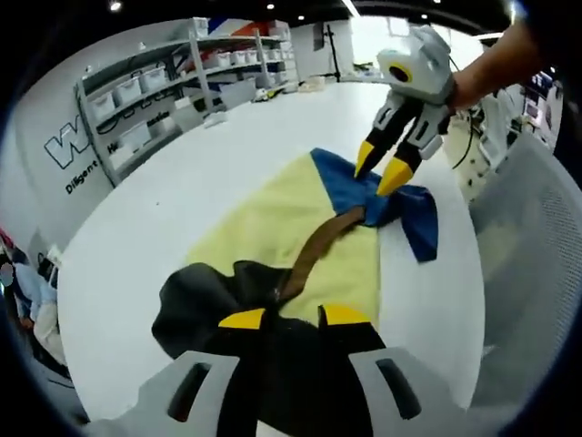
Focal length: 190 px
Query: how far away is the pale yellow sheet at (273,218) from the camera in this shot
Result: I'd estimate 10.1 inches.
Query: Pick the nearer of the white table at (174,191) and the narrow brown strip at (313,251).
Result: The narrow brown strip is closer.
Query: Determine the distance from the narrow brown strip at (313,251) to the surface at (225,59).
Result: About 127.5 inches.
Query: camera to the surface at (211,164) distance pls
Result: 17.7 inches, roughly.
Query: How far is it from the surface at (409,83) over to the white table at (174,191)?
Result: They're about 18.9 inches apart.
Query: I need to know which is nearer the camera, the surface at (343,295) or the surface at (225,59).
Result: The surface at (343,295) is closer to the camera.
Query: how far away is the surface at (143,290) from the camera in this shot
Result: Roughly 7.8 inches from the viewpoint.
